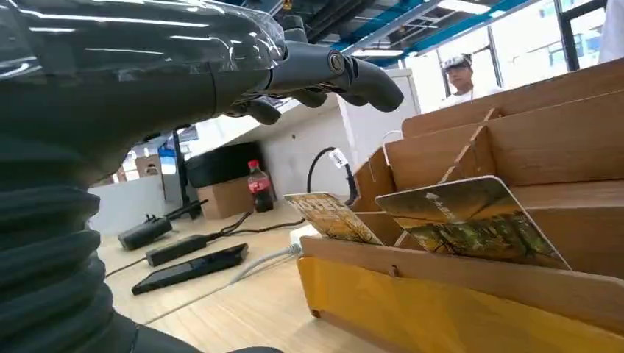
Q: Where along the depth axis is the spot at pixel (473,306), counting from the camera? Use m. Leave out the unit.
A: 0.137
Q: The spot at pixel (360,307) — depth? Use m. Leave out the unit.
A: 0.202
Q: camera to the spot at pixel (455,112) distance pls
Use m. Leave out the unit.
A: 0.276
